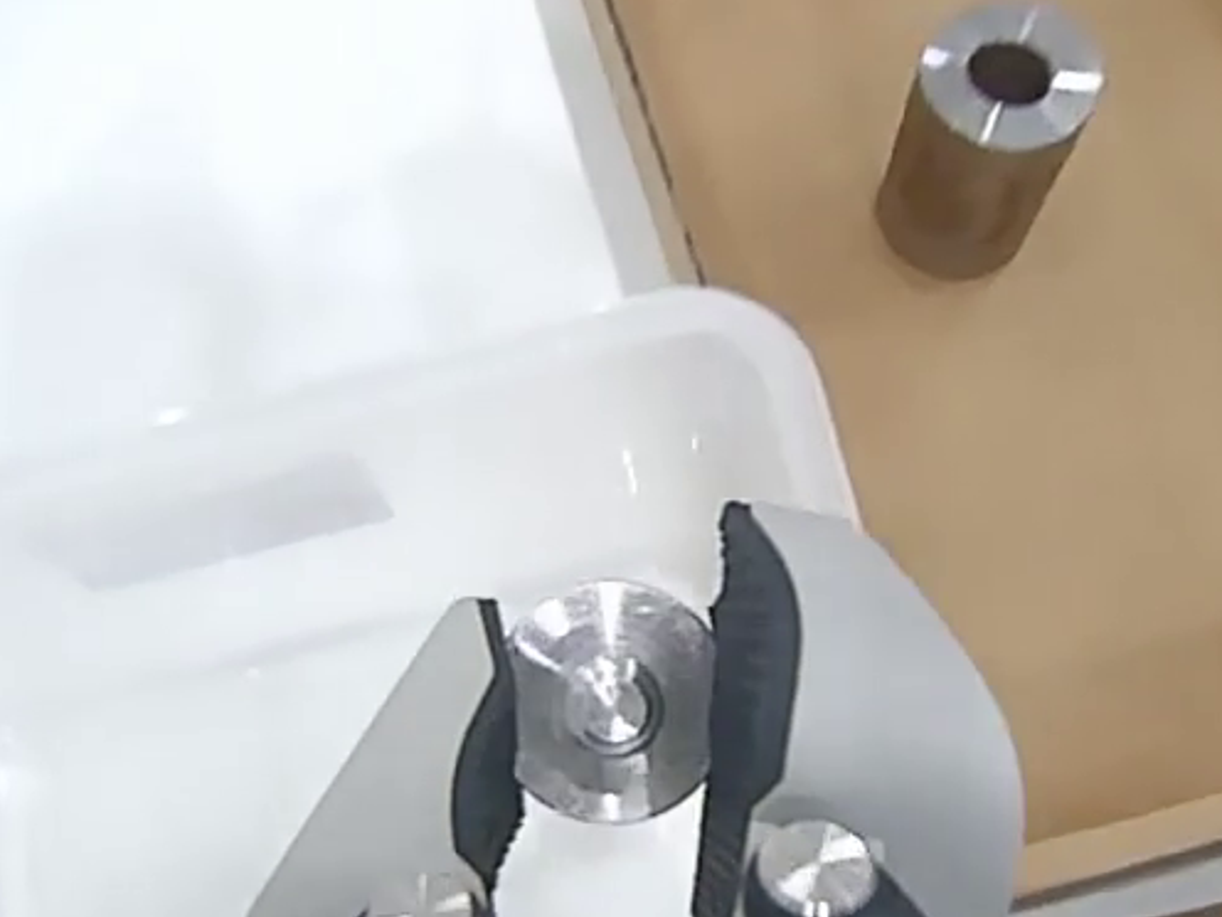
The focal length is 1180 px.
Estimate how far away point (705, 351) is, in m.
0.186
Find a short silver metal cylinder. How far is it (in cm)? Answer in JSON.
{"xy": [1003, 89], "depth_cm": 25.4}
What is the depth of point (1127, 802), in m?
0.252
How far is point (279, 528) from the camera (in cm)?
21.5
